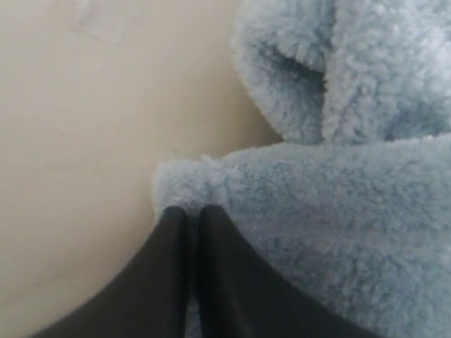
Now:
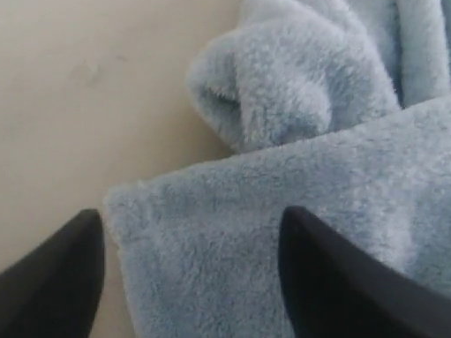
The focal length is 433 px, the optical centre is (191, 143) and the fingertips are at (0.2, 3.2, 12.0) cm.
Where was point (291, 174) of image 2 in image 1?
[408, 188]
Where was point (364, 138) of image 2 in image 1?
out of view
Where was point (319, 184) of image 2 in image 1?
out of view
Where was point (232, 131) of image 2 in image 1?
[292, 113]
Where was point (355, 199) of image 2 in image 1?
out of view
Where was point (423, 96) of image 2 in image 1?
out of view
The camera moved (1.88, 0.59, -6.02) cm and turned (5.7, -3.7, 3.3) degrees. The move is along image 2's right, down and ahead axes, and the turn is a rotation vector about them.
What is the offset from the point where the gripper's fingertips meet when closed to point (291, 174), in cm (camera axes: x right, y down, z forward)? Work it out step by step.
In image 1: (408, 188)
Lens distortion: small
With the camera's turn undone = (408, 188) rotated by (-5.7, 3.7, -3.3) degrees = (451, 220)
Disparity in x = 451 − 291 = 160 px
Pixels from centre = 451 − 191 = 260 px
Depth = (focal length × move right − pixels from centre × move ahead) ÷ disparity = (433 × 1.88 − 260 × (-6.02)) ÷ 160 = (814.04 − (-1565.2)) ÷ 160 = 2379.24 ÷ 160 = 14.9 cm
Right of the camera = (x − centre x) × depth ÷ focal length = (291 − 191) × 14.9 ÷ 433 = 3.4 cm
Down from the camera = (y − centre y) × depth ÷ focal length = (174 − 143) × 14.9 ÷ 433 = 1.1 cm
From the fingertips = (right, down, depth) − fingertips = (3.4, 1.1, 14.9) − (0.2, 3.2, 12.0) = (3.2, -2.1, 2.9) cm
Would the fingertips close on that exact spot? no
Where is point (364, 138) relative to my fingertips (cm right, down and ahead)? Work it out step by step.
In image 1: out of view, so can't triangulate
Depth by eye ≈ 15.0 cm
Right of the camera = (x − centre x) × depth ÷ focal length = (364 − 191) × 15.0 ÷ 433 = 6.0 cm
Down from the camera = (y − centre y) × depth ÷ focal length = (138 − 143) × 15.0 ÷ 433 = -0.2 cm
From the fingertips = (right, down, depth) − fingertips = (6.0, -0.2, 15.0) − (0.2, 3.2, 12.0) = (5.8, -3.4, 3.0) cm
Would the fingertips close on that exact spot? no
